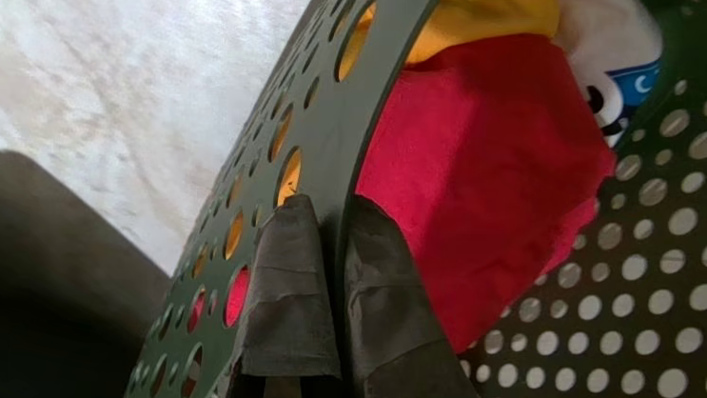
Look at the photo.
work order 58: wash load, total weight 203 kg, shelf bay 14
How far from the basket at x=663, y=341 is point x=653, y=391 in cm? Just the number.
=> 2.0
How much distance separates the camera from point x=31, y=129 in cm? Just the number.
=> 43.7
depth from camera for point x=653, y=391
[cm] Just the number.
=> 24.0
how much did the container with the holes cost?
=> can't tell from the photo
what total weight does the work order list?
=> the work order lists a total weight of 203 kg.
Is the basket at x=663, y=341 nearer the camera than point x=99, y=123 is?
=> yes
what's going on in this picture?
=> a gripper with dark, tape-like wrapped fingers is at the rim of a dark green basket full of round holes, with red, yellow and white fabric inside.
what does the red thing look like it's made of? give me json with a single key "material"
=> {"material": "fabric"}
